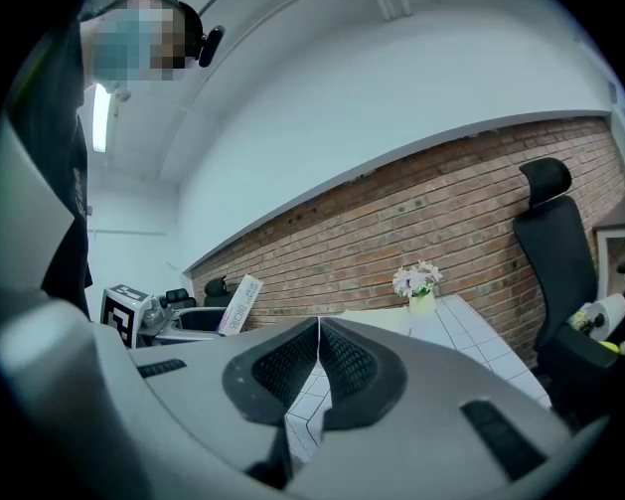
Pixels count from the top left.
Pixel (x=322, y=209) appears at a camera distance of 86.6 cm.
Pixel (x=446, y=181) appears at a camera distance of 51.7 cm.
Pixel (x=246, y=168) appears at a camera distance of 104.0 cm.
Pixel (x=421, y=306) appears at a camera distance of 48.2 cm.
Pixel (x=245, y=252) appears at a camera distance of 127.3 cm.
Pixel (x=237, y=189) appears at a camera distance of 110.2 cm.
